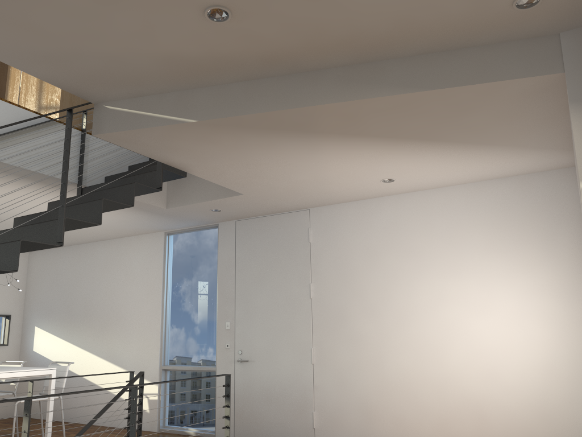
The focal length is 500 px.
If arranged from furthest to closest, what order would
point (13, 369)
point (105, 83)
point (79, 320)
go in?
point (79, 320) → point (13, 369) → point (105, 83)

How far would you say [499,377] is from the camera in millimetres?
3802

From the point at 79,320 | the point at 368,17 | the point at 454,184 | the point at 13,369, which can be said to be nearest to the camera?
the point at 368,17

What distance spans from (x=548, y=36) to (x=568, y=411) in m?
2.56

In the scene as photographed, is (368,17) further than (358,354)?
No

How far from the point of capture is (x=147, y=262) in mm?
5900

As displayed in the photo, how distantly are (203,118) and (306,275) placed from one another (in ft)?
7.49

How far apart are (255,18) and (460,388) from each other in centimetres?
311

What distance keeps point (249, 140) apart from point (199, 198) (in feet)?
5.22

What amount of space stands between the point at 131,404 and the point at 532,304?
2911 mm

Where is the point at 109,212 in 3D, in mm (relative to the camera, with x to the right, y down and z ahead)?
(-1775, -188, 4941)

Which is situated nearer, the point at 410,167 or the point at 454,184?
the point at 410,167

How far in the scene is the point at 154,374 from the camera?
5.55 metres

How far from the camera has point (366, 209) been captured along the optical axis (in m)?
4.59

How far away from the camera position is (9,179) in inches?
153

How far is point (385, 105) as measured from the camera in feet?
8.94

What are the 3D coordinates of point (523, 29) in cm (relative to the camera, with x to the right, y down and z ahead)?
(111, -97, 241)

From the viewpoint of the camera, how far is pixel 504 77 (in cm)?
248

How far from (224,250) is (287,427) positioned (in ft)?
6.18

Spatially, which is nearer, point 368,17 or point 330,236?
point 368,17

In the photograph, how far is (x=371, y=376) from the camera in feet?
14.1

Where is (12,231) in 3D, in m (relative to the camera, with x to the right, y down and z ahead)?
(-1.70, 0.00, 3.08)

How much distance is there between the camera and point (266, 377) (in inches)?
190
